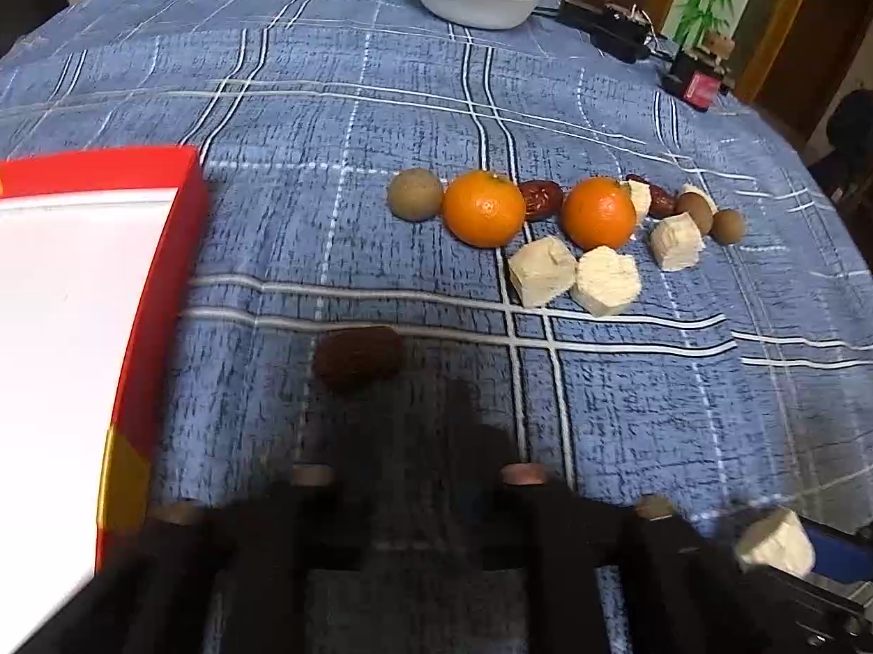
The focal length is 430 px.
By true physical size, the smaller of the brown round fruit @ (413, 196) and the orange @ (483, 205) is the brown round fruit.
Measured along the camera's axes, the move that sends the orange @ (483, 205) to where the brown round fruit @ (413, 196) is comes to 1.0 inches to the left, 0.2 inches up and 0.4 inches forward.
